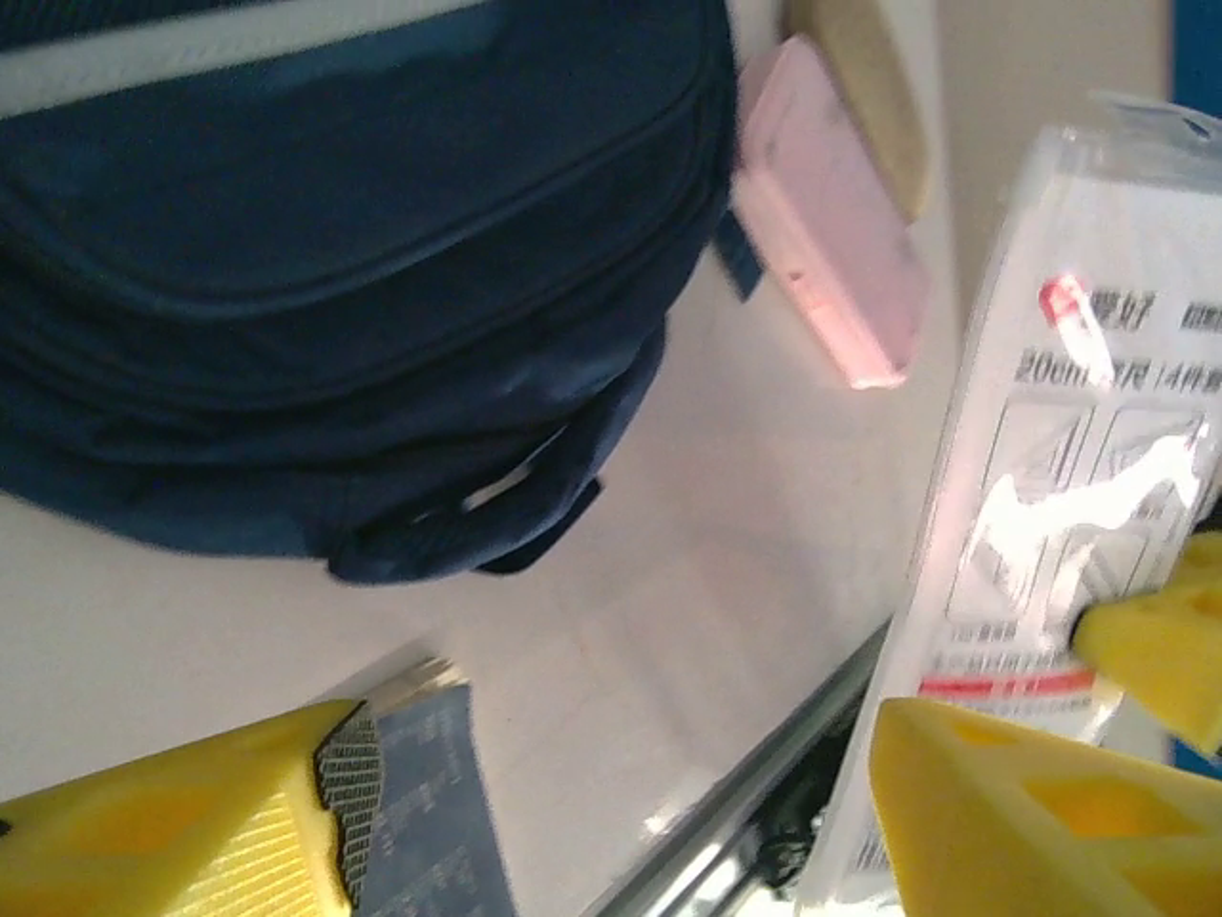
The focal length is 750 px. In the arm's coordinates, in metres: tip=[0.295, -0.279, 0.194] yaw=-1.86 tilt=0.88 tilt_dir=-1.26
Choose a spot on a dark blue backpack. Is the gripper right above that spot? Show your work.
Dark blue backpack: at (346, 272)
Where the gripper would land: (208, 571)
Gap right in the picture ≈ 0.012 m
Gap up in the picture ≈ 0.077 m
Picture right, in the arm's axes = (cos(yaw), sin(yaw)) = (cos(-1.86), sin(-1.86)) = (-0.285, -0.958)
Picture up, in the arm's axes = (-sin(yaw), cos(yaw)) = (0.958, -0.285)
Move = gap right * picture right + gap up * picture up = 0.012 * (-0.285, -0.958) + 0.077 * (0.958, -0.285) = (0.070, -0.033) m
Goal = tip + move = (0.295, -0.279) + (0.070, -0.033) = (0.365, -0.312) m
Distance to move = sqrt(0.070^2 + (-0.033)^2) = 0.077 m
Lined up (within 0.02 m)? 0.077 >= 0.02, so no
